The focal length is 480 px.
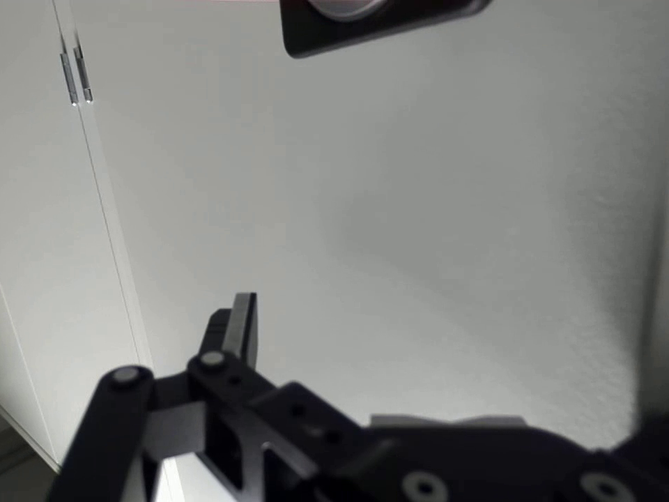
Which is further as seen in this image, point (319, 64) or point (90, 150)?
point (90, 150)

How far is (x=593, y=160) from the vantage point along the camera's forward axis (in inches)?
10.87

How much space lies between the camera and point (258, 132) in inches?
16.23

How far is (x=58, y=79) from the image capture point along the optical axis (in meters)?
0.592

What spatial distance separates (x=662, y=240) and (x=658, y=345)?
6.0cm

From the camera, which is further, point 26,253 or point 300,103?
point 26,253

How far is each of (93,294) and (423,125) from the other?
626mm

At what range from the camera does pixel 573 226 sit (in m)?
0.292

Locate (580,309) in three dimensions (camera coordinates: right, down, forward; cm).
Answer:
(14.7, 3.5, 30.4)

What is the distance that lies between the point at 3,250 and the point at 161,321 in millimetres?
603

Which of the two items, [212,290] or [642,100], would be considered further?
[212,290]

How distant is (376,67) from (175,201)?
287 millimetres

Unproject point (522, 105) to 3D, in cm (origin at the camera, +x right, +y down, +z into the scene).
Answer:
(10.7, -8.4, 28.6)

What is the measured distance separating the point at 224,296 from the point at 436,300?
25.2 cm

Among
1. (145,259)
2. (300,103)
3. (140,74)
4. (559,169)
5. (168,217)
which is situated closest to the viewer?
(559,169)

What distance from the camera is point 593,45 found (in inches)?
10.14

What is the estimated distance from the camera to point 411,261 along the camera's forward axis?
1.194 feet

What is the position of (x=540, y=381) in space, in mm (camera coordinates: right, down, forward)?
(136, 87, 333)

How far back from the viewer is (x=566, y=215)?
293mm

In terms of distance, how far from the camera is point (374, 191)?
364 mm

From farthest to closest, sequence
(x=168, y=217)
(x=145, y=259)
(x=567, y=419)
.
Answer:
(x=145, y=259)
(x=168, y=217)
(x=567, y=419)

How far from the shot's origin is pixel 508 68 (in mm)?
284

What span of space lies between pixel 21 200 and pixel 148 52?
51.9cm
